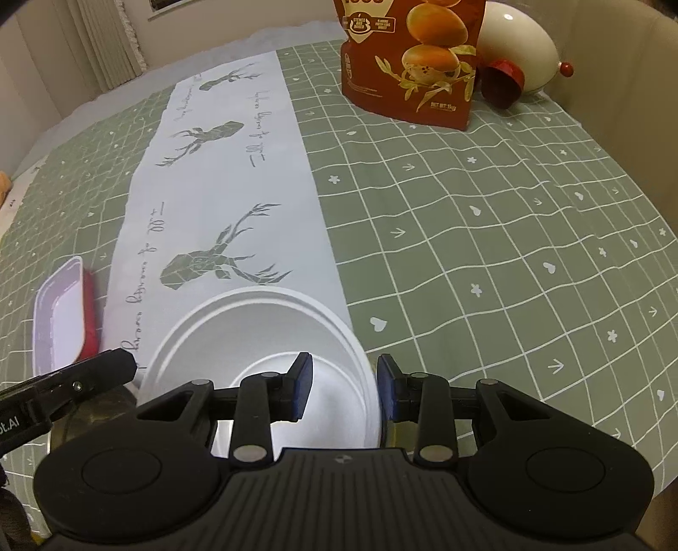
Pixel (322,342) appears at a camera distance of fifteen centimetres.
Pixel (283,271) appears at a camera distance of thirty-two centimetres.
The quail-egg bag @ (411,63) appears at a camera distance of thirty-nine centimetres.
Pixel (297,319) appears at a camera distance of sixteen centimetres.
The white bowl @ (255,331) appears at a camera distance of seventeen centimetres.
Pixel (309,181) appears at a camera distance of thirty-nine centimetres.
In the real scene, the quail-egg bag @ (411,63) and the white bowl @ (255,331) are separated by forty-four centimetres, point to point.
